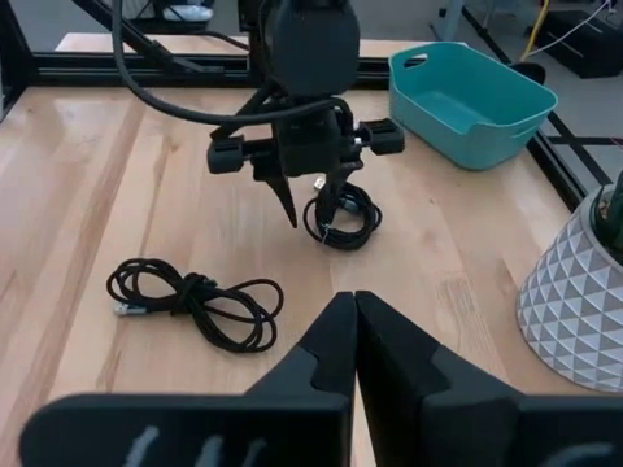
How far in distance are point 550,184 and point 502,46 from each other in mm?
2628

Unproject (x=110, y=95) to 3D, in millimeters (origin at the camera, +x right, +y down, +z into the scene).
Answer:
(-289, -199, 600)

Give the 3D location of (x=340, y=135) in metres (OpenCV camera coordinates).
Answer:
(0.023, -0.076, 0.326)

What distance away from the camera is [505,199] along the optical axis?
0.50m

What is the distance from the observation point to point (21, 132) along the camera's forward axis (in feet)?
1.74

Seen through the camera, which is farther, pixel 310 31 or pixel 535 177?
pixel 535 177

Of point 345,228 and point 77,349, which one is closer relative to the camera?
point 77,349

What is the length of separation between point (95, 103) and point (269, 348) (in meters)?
0.45

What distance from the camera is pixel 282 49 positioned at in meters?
0.26

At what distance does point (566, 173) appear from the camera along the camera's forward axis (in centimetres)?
51.4

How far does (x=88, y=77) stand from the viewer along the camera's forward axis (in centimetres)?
60.5

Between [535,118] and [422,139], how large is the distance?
138mm

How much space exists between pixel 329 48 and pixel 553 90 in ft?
8.63

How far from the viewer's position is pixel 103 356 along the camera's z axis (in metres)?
0.34

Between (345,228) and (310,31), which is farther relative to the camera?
(345,228)

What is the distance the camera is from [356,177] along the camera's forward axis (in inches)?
20.04

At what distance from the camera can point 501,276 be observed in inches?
16.40

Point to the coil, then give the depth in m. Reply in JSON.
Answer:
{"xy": [344, 219], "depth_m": 0.456}
